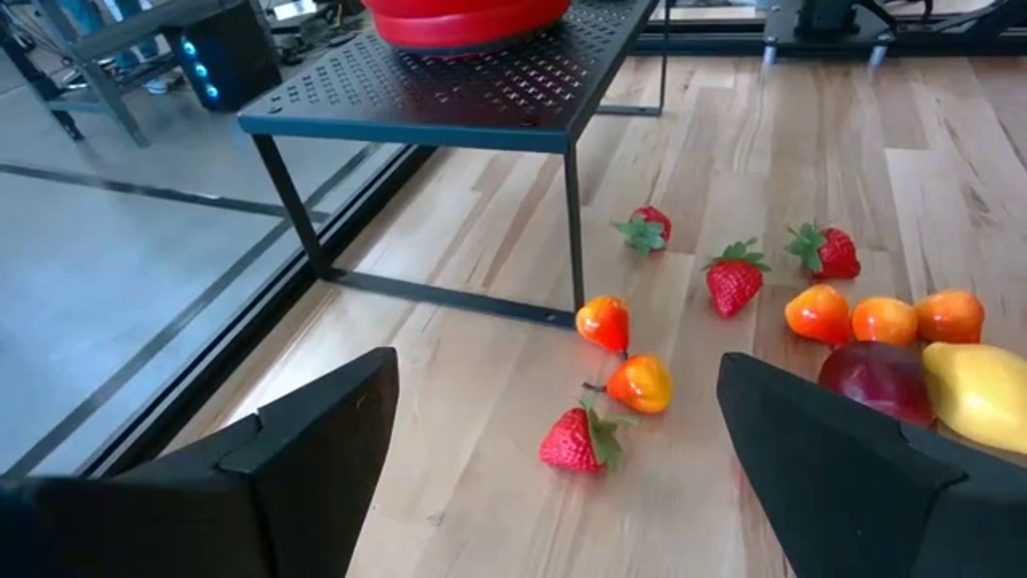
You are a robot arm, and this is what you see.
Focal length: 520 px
> Horizontal position check: is the black perforated metal stand at pixel column 511, row 98 right or left of the strawberry at pixel column 735, row 270 in the image?
Left.
> To reach the strawberry at pixel column 735, row 270, which vertical direction in the picture must the black perforated metal stand at pixel column 511, row 98 travel?
Down.
> With an aperture of 20 millimeters, is the gripper too narrow for the strawberry at pixel column 735, row 270?
Yes.
